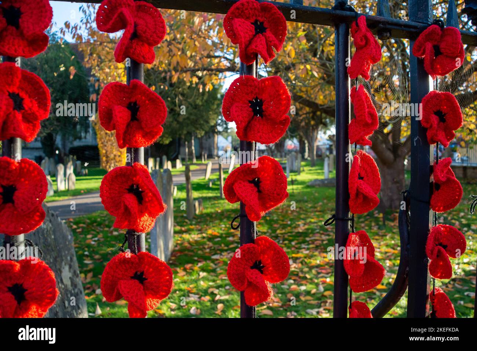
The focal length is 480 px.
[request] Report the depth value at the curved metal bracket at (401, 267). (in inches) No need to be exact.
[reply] Estimated at 31 in.
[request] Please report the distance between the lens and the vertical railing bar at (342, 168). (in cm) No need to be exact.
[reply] Close to 70 cm.
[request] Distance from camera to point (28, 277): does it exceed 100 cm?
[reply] no
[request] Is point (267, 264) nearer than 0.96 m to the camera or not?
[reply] yes
